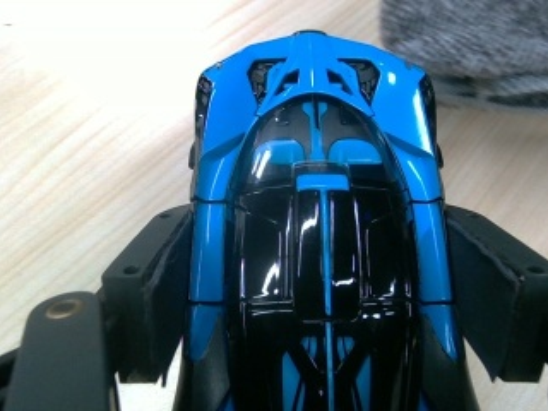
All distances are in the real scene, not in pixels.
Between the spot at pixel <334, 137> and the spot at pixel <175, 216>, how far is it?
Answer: The distance is about 41 mm.
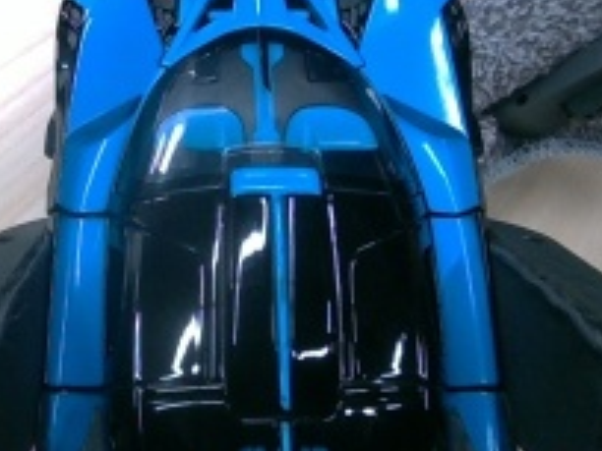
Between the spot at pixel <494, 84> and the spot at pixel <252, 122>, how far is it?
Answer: The distance is about 111 mm.
